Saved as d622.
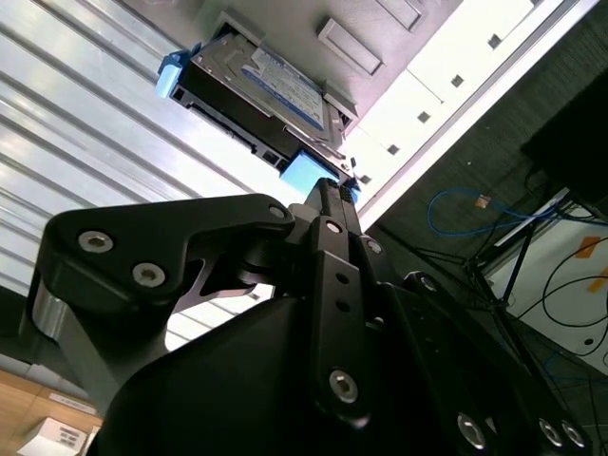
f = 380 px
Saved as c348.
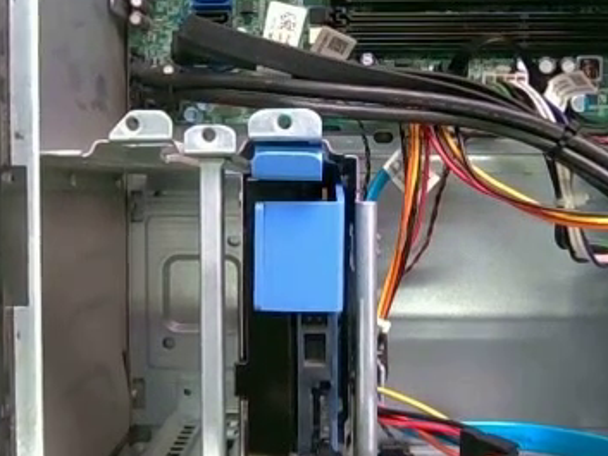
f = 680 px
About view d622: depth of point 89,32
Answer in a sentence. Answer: The distance between the camera and point 89,32 comes out to 30.7 cm.
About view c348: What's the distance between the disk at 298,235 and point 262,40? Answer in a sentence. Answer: The real-world distance between the disk at 298,235 and point 262,40 is approximately 9.7 cm.
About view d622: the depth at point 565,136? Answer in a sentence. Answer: Measured from the camera, point 565,136 is 110.2 cm away.
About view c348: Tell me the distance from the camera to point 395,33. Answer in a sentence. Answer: The z-distance from the camera to point 395,33 is 29.2 cm.
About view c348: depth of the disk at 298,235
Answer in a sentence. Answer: The disk at 298,235 is at a depth of 16.1 cm.
